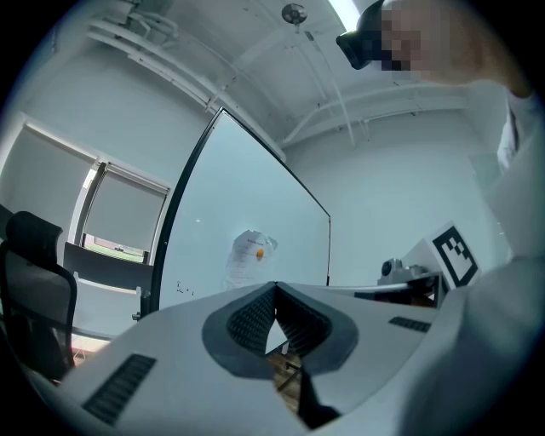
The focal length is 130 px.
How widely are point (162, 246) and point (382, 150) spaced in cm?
239.8

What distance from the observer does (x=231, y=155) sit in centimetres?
37.1

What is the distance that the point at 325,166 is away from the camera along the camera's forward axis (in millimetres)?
1879

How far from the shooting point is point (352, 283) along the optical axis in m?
1.189

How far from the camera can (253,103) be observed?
1786mm

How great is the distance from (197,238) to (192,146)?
5.209 feet

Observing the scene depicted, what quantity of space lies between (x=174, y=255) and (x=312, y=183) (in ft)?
6.474

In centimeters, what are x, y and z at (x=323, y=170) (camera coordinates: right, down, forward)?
(77.8, -75.6, 188.6)

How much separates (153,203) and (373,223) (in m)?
2.413

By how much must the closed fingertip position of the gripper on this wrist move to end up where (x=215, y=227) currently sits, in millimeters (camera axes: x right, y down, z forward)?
(-159, -29, 208)

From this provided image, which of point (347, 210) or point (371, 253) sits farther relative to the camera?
point (347, 210)

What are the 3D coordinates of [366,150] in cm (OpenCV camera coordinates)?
(139.5, -103.0, 155.4)

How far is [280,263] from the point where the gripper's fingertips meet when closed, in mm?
429

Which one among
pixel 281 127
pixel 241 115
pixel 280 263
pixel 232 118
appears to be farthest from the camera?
pixel 281 127

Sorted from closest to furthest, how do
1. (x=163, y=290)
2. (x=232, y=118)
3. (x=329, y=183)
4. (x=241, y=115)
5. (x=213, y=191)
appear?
(x=163, y=290) < (x=213, y=191) < (x=232, y=118) < (x=241, y=115) < (x=329, y=183)

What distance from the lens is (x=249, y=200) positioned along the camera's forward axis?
16.49 inches

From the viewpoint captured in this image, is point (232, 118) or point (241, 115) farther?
point (241, 115)

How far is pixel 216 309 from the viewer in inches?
2.41

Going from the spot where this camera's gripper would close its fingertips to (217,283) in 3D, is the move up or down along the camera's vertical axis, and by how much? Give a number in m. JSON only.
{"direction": "down", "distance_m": 0.118}

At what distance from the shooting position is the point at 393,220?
112.4 cm

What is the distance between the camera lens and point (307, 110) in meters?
1.847

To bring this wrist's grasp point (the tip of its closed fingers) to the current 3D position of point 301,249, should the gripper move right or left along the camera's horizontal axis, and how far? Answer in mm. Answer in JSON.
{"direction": "right", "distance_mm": 144}

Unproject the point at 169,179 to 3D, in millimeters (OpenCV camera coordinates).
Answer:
(-1114, -420, 1117)

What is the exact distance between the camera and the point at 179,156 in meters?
1.180

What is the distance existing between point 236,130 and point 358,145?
211.9cm

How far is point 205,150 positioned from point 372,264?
164.0cm
